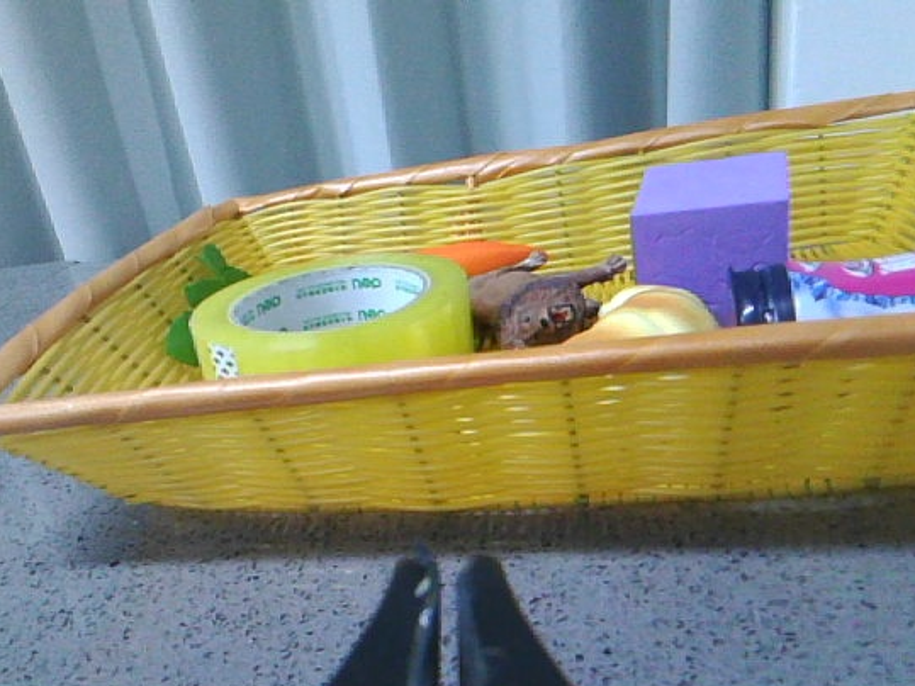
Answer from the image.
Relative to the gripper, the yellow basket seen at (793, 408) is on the right.
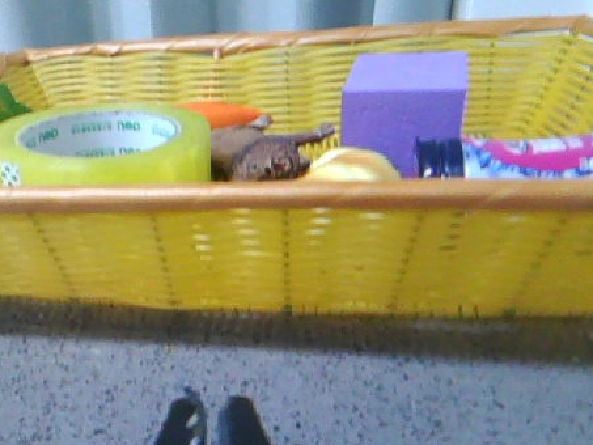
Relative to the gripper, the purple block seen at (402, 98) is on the right.
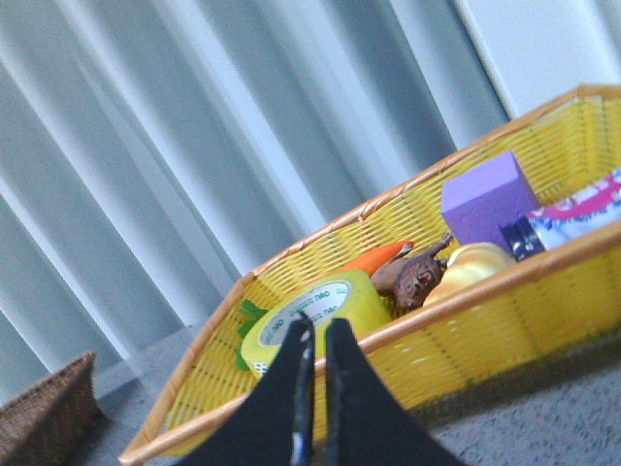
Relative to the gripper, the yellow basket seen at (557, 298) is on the right.
